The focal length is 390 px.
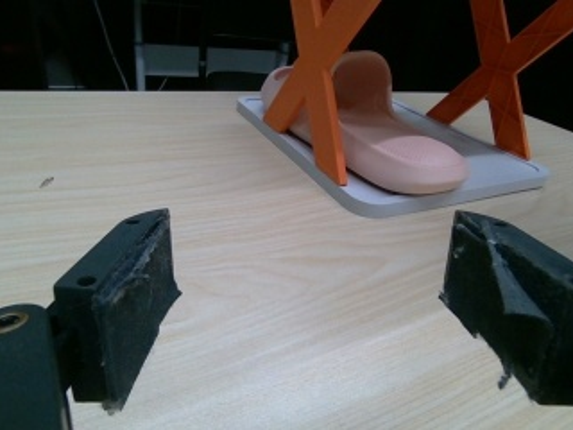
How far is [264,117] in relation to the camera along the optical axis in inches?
15.55

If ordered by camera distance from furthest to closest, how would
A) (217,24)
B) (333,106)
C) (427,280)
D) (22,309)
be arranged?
(217,24) → (333,106) → (427,280) → (22,309)

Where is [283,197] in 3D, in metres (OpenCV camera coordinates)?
(-0.002, -0.013, 0.297)

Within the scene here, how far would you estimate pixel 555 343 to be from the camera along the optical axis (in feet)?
0.22

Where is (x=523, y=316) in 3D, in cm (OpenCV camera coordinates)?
(4.4, 1.9, 7.2)

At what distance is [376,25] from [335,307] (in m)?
1.40

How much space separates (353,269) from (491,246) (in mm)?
155

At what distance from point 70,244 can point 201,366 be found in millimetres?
113

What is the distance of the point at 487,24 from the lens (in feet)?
1.35

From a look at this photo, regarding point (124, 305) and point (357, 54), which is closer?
point (124, 305)

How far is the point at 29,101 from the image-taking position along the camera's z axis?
1.306ft

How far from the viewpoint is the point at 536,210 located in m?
0.34

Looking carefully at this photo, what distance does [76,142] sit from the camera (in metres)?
0.33

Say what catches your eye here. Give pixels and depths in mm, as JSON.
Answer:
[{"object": "slipper", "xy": [385, 135], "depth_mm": 323}]

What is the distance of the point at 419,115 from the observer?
1.670 feet

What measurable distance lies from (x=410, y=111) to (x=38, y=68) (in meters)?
1.42

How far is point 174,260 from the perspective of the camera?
0.22 meters

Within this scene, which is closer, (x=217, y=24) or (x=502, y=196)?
(x=502, y=196)
